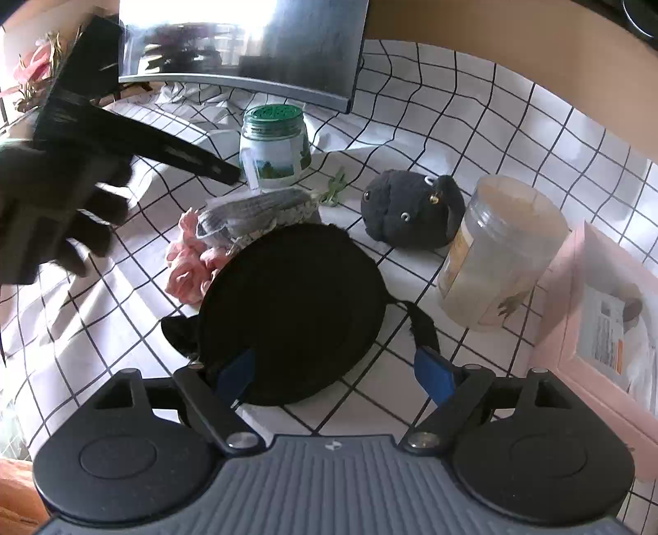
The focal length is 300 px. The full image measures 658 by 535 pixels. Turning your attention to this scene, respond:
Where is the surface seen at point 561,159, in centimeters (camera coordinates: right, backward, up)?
(24.8, -24.9, 12.5)

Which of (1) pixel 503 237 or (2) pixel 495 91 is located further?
(2) pixel 495 91

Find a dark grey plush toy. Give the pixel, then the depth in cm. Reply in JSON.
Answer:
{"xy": [407, 214], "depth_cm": 22.5}

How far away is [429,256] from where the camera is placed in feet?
0.86

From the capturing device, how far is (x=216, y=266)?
0.21 metres

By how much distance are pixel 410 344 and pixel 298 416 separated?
91 mm

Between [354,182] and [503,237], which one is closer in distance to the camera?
[503,237]

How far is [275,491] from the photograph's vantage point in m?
0.04

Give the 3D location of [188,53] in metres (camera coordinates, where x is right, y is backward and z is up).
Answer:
(-0.239, -0.376, 0.372)

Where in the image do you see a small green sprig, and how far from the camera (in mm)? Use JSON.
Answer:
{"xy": [335, 187], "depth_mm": 334}

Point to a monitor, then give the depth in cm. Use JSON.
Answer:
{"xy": [247, 45], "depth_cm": 31.2}

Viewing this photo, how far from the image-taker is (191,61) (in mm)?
383

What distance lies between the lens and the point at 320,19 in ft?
0.80

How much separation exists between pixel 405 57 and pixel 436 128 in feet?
0.32

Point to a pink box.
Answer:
(605, 329)

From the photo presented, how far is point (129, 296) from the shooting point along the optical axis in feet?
0.68

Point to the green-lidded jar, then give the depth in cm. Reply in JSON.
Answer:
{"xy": [274, 148], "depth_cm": 29.4}

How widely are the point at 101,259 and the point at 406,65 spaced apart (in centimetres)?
39.4

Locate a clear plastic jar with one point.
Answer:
[498,255]

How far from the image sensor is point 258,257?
0.18m

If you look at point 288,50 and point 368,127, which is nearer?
point 288,50

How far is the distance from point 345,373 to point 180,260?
0.14 metres

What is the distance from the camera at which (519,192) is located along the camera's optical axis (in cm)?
17.7
